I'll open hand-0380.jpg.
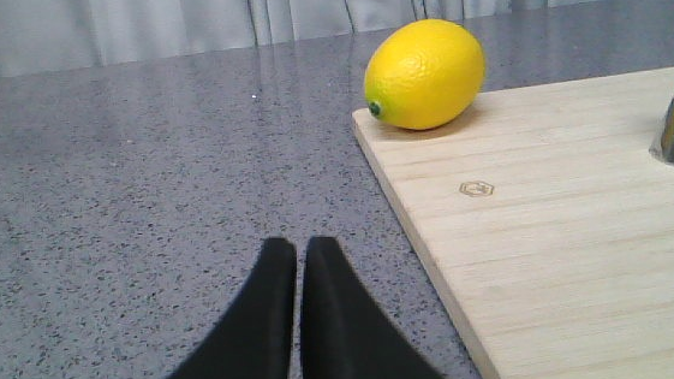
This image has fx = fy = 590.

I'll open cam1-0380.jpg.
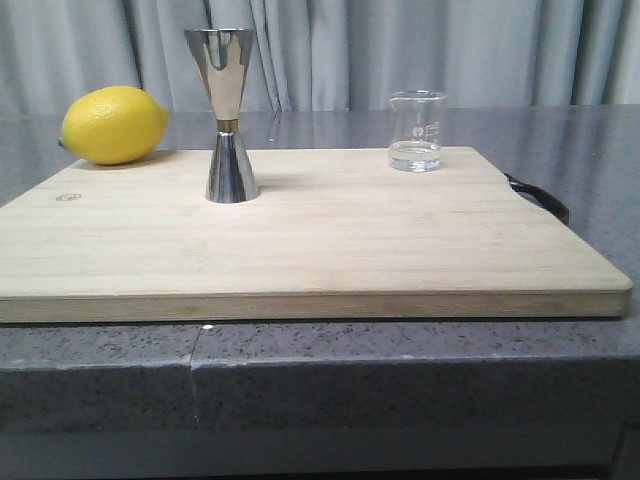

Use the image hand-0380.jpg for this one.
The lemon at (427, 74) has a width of 0.075m.
